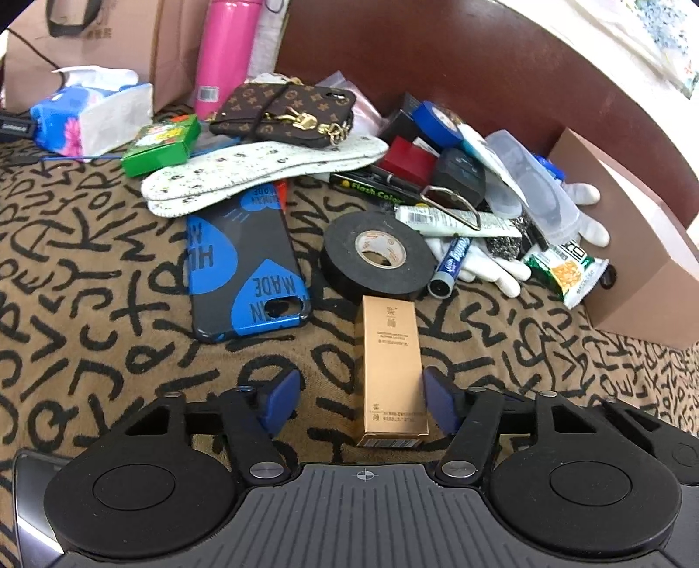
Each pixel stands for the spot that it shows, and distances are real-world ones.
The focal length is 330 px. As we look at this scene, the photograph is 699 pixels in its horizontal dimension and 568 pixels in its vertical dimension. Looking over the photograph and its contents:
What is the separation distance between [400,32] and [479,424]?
1.350 ft

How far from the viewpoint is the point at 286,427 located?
0.473 ft

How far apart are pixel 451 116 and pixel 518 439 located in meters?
0.358

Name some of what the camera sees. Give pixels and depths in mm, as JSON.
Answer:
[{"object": "blue phone case", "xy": [247, 267], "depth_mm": 184}, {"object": "small gold carton", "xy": [390, 372], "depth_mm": 155}, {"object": "pink flask", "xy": [225, 57], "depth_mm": 273}, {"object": "desk", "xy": [88, 306], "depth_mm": 142}, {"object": "brown cardboard box", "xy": [634, 280], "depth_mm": 235}]

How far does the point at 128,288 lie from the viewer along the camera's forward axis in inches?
6.29

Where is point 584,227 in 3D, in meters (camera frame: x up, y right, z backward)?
(0.079, 0.249, -0.300)

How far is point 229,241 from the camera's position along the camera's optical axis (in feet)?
0.627

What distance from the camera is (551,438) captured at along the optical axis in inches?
2.58

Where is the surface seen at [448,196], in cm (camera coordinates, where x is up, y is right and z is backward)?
(8.2, 7.0, -25.2)

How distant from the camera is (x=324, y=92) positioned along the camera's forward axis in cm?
26.2

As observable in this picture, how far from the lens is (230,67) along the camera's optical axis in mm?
286

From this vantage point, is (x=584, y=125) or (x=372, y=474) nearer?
(x=372, y=474)

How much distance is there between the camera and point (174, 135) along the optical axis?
209mm

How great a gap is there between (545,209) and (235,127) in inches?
11.88

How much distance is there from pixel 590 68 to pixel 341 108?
36.7 centimetres

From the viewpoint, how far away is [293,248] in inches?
8.01

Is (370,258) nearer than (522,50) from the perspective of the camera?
Yes

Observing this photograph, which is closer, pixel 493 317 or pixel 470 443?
pixel 470 443
